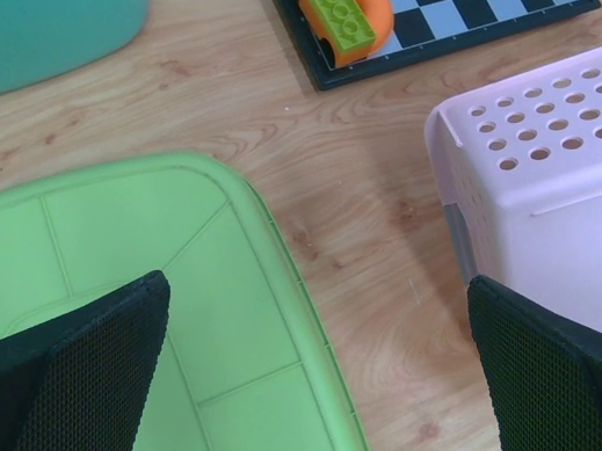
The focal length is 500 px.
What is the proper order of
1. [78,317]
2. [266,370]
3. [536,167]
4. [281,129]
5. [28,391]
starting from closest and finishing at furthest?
[28,391] → [78,317] → [536,167] → [266,370] → [281,129]

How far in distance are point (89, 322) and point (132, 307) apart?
0.020 metres

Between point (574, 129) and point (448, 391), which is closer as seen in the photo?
point (574, 129)

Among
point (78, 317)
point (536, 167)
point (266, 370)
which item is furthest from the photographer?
point (266, 370)

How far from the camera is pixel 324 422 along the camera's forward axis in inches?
11.26

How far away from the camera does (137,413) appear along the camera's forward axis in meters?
0.129

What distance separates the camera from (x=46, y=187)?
299 millimetres

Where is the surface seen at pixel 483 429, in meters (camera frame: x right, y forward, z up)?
(0.139, 0.376, -0.155)

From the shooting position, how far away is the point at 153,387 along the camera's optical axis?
0.281 metres

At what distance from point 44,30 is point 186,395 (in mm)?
260

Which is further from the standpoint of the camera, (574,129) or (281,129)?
(281,129)

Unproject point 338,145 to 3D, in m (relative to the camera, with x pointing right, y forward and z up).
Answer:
(0.032, 0.421, 0.068)

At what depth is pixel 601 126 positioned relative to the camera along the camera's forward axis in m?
0.214

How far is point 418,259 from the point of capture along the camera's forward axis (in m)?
0.405

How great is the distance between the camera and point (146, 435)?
0.275m

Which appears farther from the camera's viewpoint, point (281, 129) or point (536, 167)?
point (281, 129)

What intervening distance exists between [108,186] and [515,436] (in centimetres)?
26.2

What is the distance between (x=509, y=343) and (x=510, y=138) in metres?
0.140

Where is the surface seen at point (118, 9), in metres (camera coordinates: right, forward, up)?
(-0.135, 0.372, 0.160)

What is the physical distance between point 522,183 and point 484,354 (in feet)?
0.331

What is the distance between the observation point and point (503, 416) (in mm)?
119

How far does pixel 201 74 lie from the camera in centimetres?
42.0

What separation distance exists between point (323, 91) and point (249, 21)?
9.5cm
